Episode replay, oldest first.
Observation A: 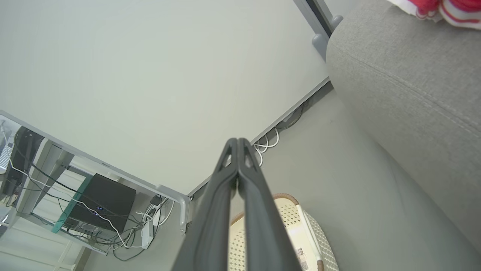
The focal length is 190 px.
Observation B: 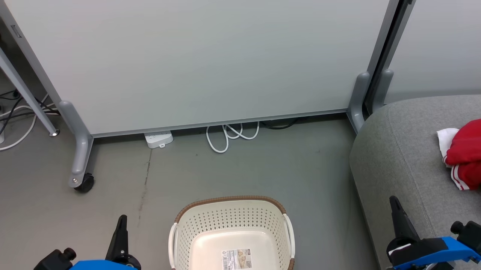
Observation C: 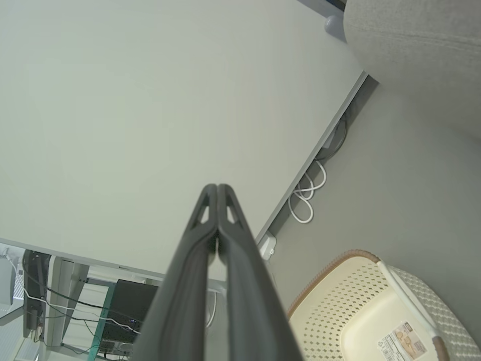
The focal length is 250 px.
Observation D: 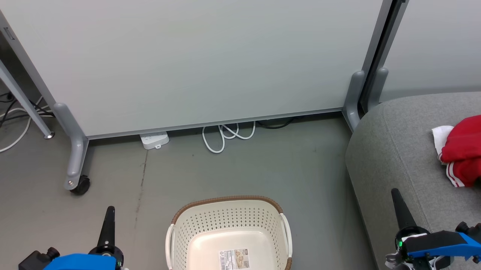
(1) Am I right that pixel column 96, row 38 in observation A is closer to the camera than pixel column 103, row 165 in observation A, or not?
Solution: Yes.
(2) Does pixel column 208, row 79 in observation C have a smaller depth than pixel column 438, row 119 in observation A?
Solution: No.
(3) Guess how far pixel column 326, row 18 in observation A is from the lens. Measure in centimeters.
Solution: 58.8
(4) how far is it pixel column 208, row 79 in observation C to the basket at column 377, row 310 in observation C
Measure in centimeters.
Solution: 64.0
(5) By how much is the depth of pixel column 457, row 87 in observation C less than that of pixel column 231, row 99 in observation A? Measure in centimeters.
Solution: 48.7
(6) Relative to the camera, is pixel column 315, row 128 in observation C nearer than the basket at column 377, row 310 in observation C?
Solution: No.
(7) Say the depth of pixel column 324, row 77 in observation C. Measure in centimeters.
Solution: 66.0
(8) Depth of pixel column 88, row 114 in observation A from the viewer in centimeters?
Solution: 67.1
